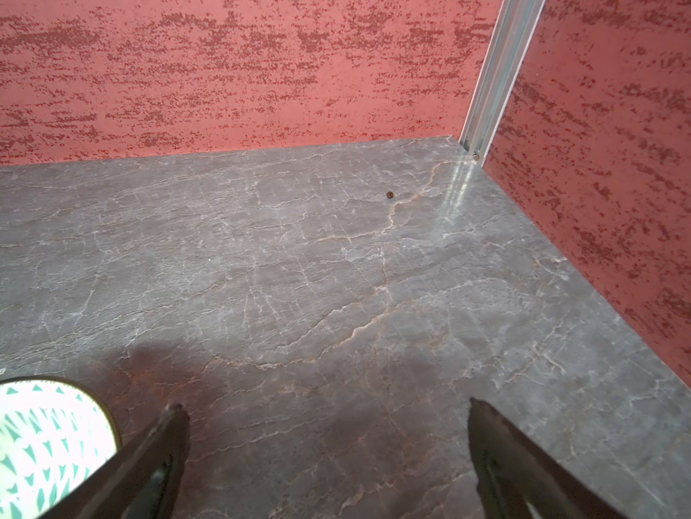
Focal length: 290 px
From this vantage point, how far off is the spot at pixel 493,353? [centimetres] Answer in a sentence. The spot at pixel 493,353 sits 21.3 centimetres from the camera.
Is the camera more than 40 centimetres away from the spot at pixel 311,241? no
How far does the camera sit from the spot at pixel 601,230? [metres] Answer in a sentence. Relative to the camera, the spot at pixel 601,230 sits at a depth of 0.308 metres.
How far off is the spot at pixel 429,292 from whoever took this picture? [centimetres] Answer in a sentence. From where the picture was taken, the spot at pixel 429,292 is about 24.6 centimetres away.
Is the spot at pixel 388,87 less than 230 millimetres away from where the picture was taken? no
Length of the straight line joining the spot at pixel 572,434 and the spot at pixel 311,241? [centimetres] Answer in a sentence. Taking depth into account, the spot at pixel 572,434 and the spot at pixel 311,241 are 22.2 centimetres apart.
